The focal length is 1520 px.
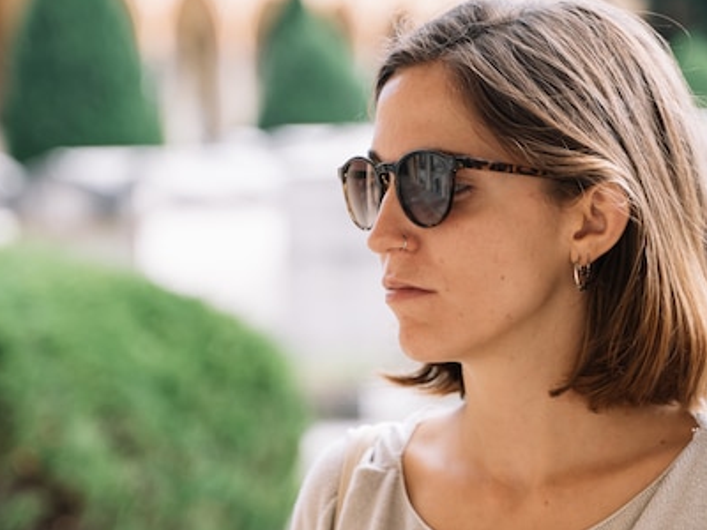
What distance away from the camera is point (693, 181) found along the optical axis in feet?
4.45

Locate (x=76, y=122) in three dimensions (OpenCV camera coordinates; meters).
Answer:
(-2.83, -1.46, 15.46)

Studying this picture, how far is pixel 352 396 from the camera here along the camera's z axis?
22.5 ft

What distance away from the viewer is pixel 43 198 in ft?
24.3

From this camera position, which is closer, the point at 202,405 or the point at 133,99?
the point at 202,405

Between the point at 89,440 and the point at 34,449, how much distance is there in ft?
0.50

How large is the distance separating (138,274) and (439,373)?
11.1ft

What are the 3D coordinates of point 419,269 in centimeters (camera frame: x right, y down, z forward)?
(6, 0, 132)

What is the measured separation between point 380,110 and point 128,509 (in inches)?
124

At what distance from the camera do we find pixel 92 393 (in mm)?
4256

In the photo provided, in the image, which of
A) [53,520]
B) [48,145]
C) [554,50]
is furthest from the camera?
[48,145]

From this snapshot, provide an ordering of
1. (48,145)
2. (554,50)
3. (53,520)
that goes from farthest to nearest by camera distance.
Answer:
(48,145), (53,520), (554,50)

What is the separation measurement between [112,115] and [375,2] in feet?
33.1

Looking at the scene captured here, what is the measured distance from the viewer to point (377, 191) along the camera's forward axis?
1.37 m

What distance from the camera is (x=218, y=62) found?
23.7 meters

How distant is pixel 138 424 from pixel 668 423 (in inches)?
122

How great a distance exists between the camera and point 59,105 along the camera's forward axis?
15585 millimetres

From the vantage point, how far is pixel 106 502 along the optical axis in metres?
4.23

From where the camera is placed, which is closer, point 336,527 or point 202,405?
point 336,527

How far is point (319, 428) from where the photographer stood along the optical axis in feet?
22.2

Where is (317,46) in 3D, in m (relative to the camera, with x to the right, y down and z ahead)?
(-0.42, -2.55, 17.78)

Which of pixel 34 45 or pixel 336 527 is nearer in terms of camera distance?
pixel 336 527

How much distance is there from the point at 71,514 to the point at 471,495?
311cm
